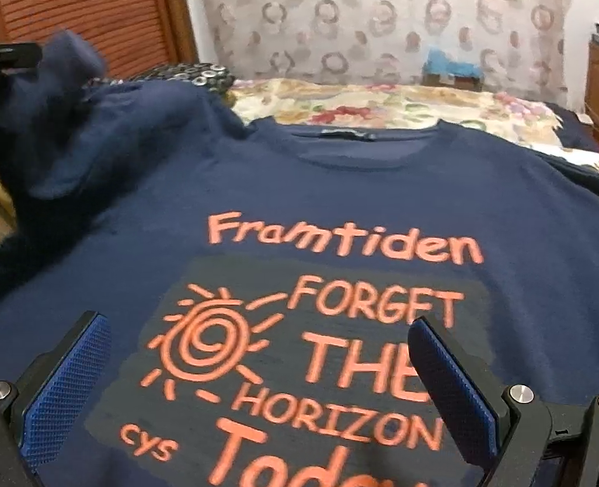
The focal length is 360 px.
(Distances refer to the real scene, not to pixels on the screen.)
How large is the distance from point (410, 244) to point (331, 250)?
0.052m

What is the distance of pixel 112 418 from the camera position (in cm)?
15.0

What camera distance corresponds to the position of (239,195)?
292mm

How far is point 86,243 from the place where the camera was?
245 mm

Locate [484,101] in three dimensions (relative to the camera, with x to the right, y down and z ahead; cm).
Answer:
(70.1, -50.1, 113.6)

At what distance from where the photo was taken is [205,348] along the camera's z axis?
184mm

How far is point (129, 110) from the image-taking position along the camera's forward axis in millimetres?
279

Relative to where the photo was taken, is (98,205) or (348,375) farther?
(98,205)

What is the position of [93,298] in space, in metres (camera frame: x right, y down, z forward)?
(-0.138, 0.040, 0.213)

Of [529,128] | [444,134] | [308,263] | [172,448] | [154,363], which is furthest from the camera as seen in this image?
[529,128]

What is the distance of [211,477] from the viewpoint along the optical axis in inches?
5.08

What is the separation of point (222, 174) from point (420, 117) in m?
0.963

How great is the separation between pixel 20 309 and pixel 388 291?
0.830ft

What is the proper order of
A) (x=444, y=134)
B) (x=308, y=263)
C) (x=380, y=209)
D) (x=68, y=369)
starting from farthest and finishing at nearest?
(x=444, y=134) → (x=380, y=209) → (x=308, y=263) → (x=68, y=369)

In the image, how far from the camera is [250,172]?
0.320m

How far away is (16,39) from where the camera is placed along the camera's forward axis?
0.579 meters

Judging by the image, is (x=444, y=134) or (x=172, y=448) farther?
(x=444, y=134)

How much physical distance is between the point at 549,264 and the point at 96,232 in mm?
328

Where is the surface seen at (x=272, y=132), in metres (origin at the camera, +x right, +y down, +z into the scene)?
(-0.028, -0.117, 0.370)

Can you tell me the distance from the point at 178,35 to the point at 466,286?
1.430 metres

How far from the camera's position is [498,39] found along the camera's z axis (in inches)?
60.02

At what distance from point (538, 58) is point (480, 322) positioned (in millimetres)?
2093

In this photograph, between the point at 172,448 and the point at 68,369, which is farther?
the point at 172,448
